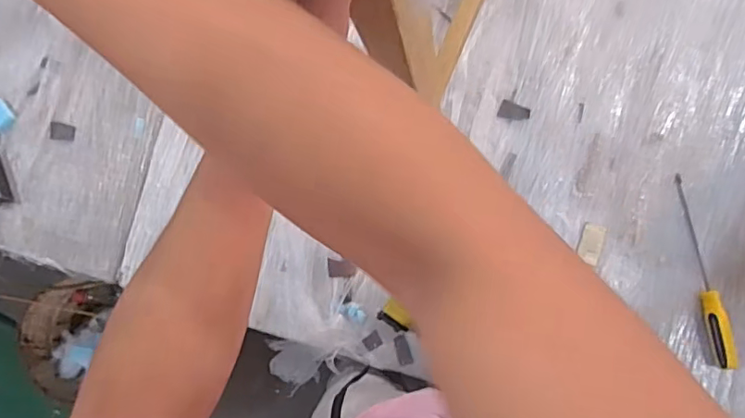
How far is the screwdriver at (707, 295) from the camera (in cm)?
79.0
